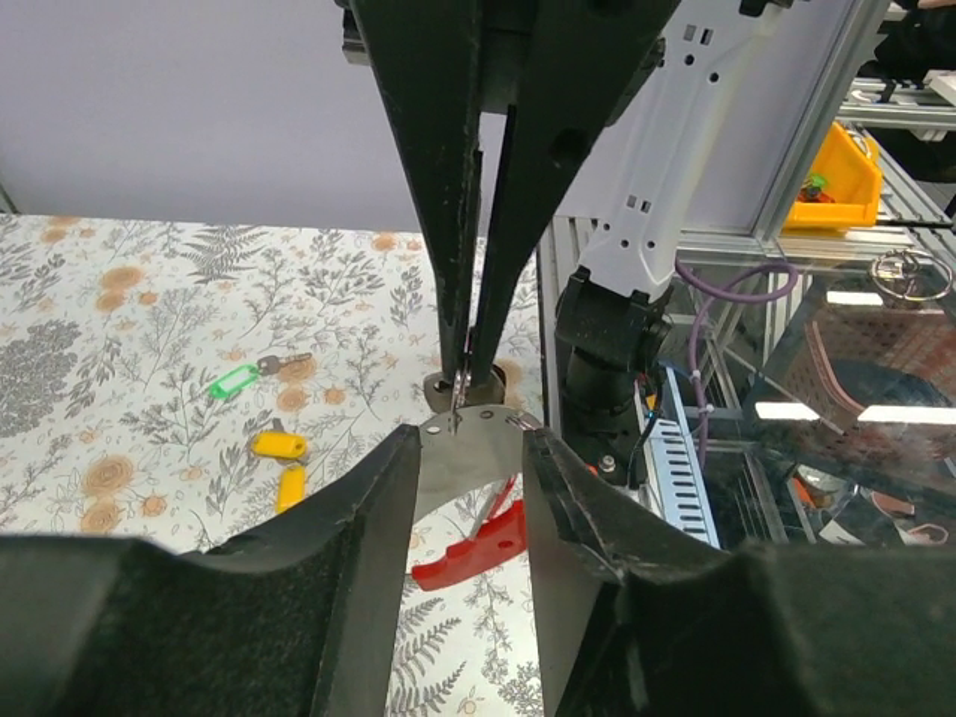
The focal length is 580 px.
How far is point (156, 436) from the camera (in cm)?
50.8
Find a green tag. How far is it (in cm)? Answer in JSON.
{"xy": [236, 380], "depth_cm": 55.8}
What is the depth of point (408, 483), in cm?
13.7
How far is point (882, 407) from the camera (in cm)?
57.0
